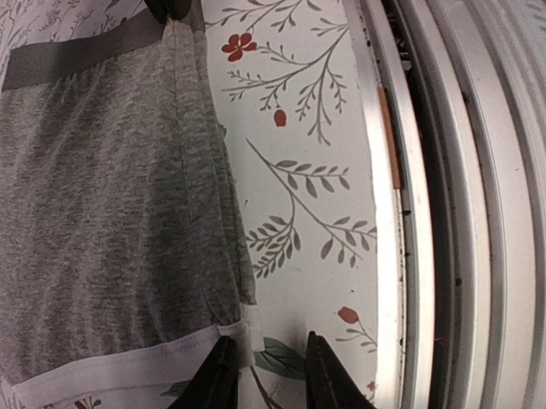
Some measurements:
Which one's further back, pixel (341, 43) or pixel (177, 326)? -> pixel (341, 43)
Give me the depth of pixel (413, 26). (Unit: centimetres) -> 13.0
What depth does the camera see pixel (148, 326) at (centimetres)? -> 10.9
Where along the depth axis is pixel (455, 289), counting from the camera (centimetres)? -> 11.7
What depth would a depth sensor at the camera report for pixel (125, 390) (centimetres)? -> 10.7
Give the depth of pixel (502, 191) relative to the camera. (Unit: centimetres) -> 10.4
